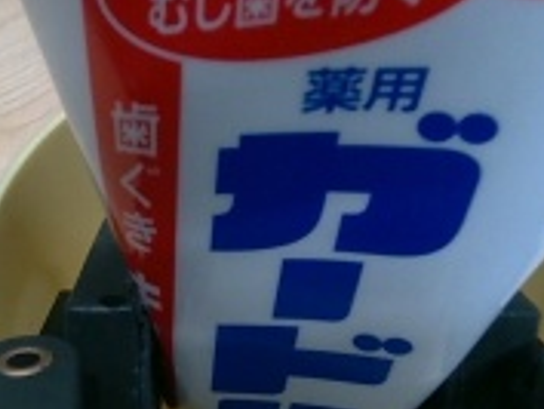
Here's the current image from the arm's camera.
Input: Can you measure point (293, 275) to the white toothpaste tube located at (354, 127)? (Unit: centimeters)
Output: 1.8 cm
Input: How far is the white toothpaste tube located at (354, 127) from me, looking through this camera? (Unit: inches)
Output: 1.9 in
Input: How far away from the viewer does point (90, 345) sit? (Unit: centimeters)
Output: 7.5 cm
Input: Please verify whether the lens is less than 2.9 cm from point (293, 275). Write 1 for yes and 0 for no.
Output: 0
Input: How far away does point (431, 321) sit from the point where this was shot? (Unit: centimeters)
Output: 6.7 cm
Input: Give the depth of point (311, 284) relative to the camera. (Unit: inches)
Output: 2.5 in
